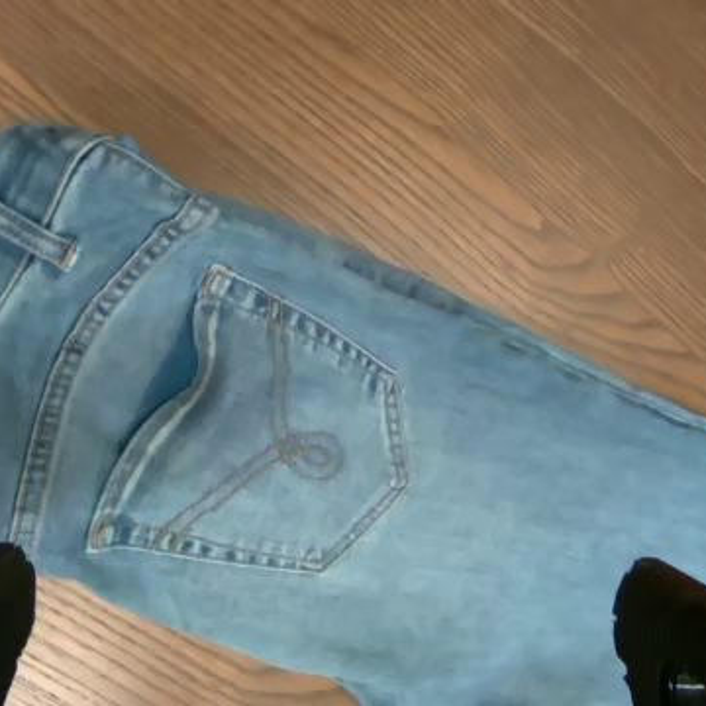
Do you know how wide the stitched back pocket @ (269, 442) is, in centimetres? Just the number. 13.6
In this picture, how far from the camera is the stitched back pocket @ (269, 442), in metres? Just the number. 0.342
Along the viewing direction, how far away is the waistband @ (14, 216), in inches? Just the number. 12.1
